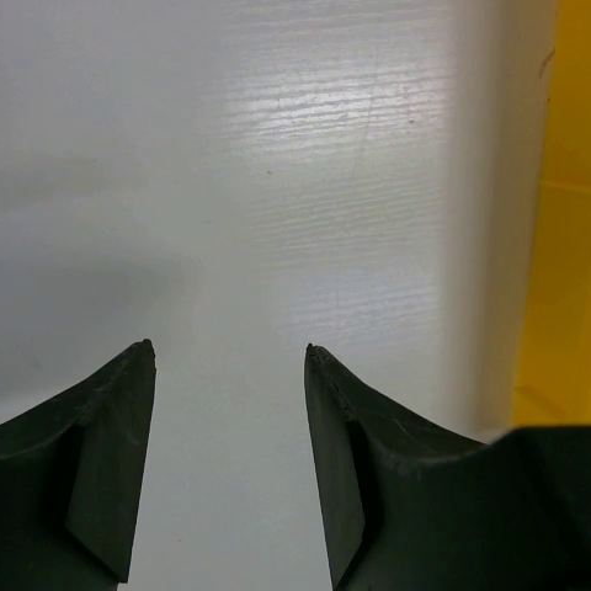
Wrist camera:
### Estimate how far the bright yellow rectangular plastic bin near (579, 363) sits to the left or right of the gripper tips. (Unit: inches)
6.5 inches to the right.

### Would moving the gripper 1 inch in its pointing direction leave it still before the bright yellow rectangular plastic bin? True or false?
True.

